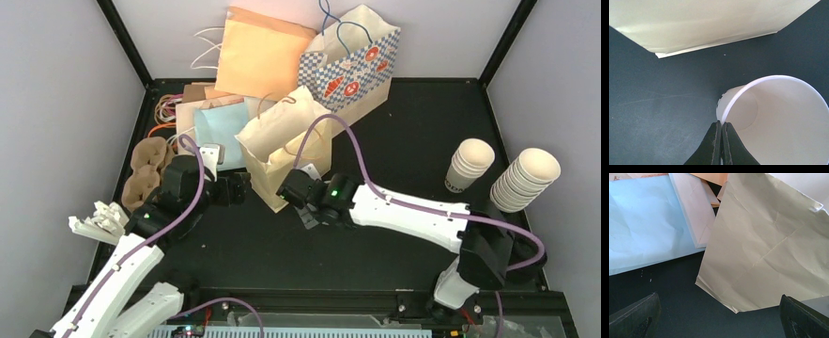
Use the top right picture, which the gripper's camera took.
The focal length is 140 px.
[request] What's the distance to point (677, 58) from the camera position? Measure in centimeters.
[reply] 22.2cm
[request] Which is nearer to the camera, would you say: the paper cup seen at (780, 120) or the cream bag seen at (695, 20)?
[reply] The cream bag
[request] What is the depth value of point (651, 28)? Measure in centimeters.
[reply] 11.5cm
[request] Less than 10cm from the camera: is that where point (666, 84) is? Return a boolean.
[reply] False
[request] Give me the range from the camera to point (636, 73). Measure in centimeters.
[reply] 21.2cm
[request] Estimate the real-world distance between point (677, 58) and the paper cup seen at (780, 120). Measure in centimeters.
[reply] 17.5cm
